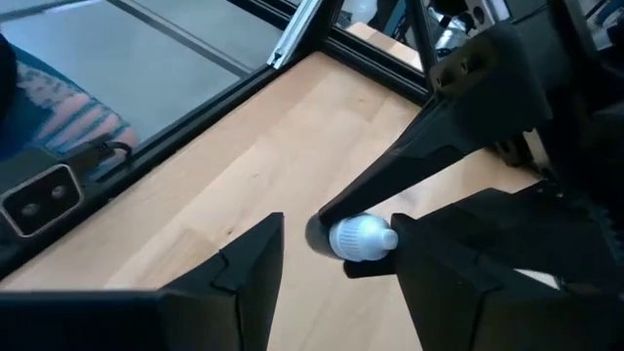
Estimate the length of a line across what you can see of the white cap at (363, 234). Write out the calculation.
Real size ≈ 1.6 cm
Edges: (363, 214), (363, 259)
Apparent size = 259 - 214 = 45 px
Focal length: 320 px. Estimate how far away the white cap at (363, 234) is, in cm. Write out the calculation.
Depth = focal length · real size / apparent size = 320 · 1.6 / 45 = 11.4 cm
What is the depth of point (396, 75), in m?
0.496
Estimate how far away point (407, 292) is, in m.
0.092
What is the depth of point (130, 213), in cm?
25.2
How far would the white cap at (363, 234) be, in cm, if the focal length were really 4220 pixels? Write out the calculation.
Depth = focal length · real size / apparent size = 4220 · 1.6 / 45 = 150.0 cm
